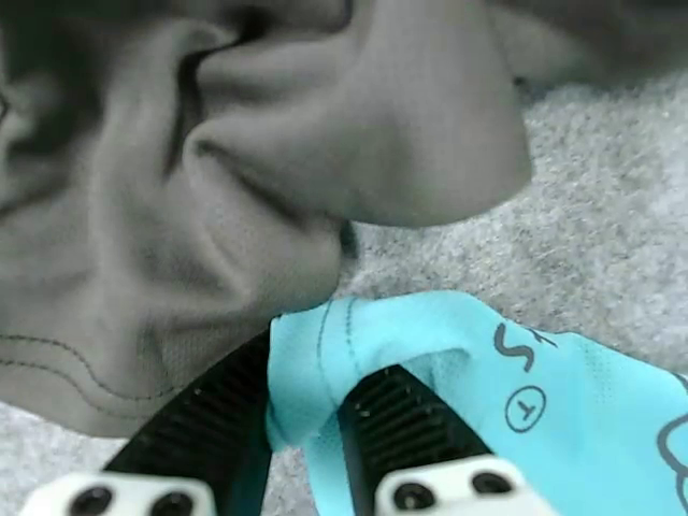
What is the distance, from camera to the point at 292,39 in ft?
0.31

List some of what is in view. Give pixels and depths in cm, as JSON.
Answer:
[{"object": "dark shirt", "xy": [162, 194], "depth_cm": 10.4}]

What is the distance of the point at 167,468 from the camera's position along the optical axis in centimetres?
7.8

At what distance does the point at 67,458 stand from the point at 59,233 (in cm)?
5.9

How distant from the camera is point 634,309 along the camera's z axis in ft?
0.38

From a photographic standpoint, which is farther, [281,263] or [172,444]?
[281,263]

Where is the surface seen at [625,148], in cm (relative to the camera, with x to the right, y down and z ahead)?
(6.3, -2.2, 10.6)

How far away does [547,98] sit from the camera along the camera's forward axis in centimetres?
10.3

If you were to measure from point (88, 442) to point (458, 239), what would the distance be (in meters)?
0.10

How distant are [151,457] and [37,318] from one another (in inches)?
2.02

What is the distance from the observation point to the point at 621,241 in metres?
0.11

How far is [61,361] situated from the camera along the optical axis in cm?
11.3

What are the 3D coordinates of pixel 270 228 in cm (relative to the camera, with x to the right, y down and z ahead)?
(-1.3, -0.5, 10.3)

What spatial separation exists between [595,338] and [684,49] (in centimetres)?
6.5

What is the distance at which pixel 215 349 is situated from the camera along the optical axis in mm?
113

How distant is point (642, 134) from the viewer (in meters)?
0.10

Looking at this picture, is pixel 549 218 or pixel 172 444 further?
pixel 549 218
